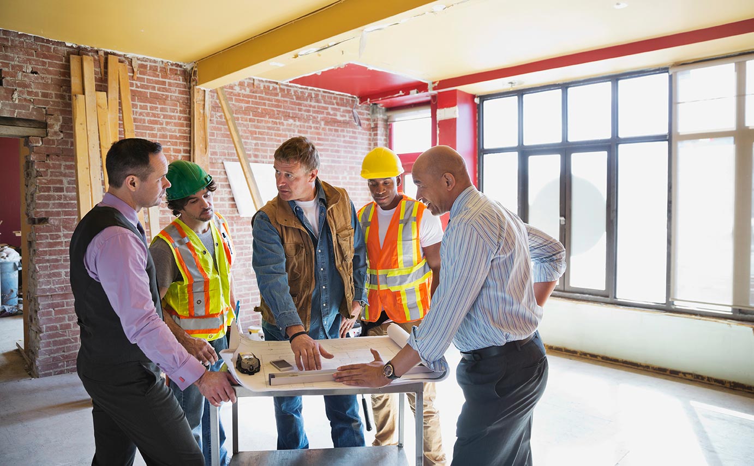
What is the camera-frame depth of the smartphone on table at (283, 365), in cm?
183.0
